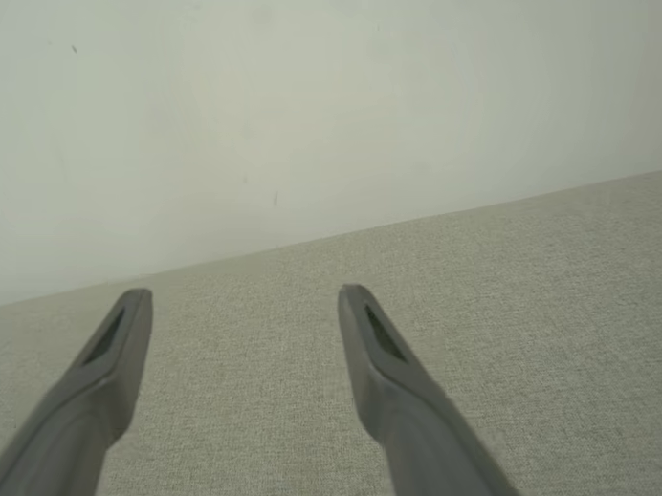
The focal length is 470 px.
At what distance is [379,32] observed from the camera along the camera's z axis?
540 millimetres

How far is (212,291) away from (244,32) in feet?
1.02

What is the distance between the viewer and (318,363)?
11.35 inches

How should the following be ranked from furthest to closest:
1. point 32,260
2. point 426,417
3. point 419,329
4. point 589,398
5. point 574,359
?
point 32,260 > point 419,329 > point 574,359 > point 589,398 > point 426,417

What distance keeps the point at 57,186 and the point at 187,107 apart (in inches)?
8.87

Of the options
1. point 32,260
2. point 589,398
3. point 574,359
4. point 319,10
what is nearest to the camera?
point 589,398

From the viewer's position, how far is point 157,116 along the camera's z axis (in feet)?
1.89

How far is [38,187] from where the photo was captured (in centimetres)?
61.8

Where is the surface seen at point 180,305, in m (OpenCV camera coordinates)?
(-0.130, 0.049, 0.392)

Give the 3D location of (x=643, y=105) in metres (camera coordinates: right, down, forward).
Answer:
(0.338, -0.154, 0.568)

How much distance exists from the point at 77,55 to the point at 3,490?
0.62m

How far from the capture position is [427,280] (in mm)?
349

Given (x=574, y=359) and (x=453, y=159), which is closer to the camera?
(x=574, y=359)

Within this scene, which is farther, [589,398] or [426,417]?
[589,398]

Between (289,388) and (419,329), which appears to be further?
(419,329)

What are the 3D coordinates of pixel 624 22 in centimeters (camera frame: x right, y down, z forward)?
(29.8, -23.0, 53.6)

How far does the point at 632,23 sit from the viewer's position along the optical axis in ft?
1.76

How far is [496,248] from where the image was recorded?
0.37 meters

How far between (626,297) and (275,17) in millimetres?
438

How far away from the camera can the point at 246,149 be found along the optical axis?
1.950 ft

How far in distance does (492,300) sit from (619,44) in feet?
1.28

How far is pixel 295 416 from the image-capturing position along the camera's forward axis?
0.25 meters

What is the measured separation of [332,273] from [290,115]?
26.6 cm
